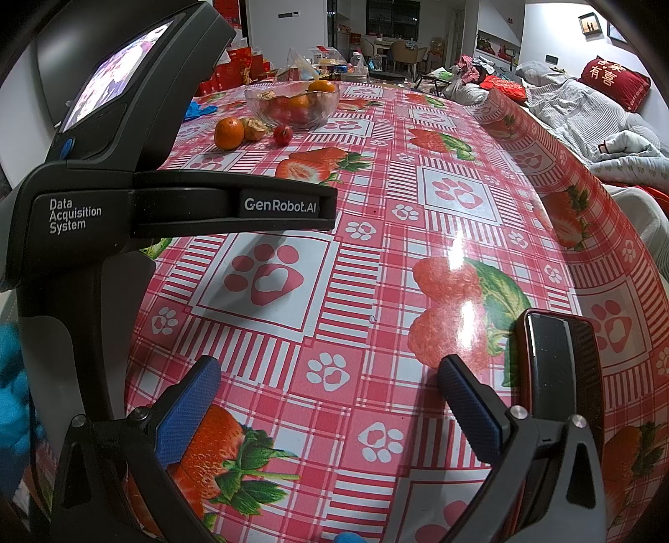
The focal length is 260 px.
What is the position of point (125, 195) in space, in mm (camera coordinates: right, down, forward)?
(-51, -22, 46)

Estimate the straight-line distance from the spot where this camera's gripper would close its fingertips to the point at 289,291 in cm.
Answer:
4.0

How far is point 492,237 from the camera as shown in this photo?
16.3cm

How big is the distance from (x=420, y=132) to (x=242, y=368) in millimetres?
334

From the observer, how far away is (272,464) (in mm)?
87

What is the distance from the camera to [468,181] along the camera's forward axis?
209 mm

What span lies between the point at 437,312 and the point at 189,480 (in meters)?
0.150

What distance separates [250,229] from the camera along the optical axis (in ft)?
0.268

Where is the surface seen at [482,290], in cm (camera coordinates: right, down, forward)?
(9.4, 0.3, 13.6)

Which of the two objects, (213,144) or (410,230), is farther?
(213,144)

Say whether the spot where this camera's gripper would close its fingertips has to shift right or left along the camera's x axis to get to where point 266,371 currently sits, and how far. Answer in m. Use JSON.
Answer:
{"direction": "left", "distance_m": 0.029}

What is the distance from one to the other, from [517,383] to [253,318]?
14.6 centimetres

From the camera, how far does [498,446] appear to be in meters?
0.052

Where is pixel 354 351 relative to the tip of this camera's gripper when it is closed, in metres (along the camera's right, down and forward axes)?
(0.011, -0.006, -0.011)

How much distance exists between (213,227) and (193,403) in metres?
0.064

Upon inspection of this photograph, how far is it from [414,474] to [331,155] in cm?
25.5

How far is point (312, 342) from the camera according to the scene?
0.120 m

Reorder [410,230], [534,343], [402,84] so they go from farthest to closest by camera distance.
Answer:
[402,84], [410,230], [534,343]

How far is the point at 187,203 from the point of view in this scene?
6.2 cm

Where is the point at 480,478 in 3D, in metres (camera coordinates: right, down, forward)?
(0.069, 0.087, 0.076)

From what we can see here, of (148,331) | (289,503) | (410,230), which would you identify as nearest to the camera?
(289,503)

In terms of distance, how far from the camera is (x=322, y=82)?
0.866 ft

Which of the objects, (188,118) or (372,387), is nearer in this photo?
(372,387)

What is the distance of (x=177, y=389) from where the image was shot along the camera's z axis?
0.248 feet

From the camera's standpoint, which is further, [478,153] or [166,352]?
[478,153]

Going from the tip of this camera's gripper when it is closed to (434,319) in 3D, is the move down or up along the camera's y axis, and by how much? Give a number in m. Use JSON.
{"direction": "up", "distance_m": 0.018}

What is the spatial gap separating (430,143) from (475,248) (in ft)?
0.589
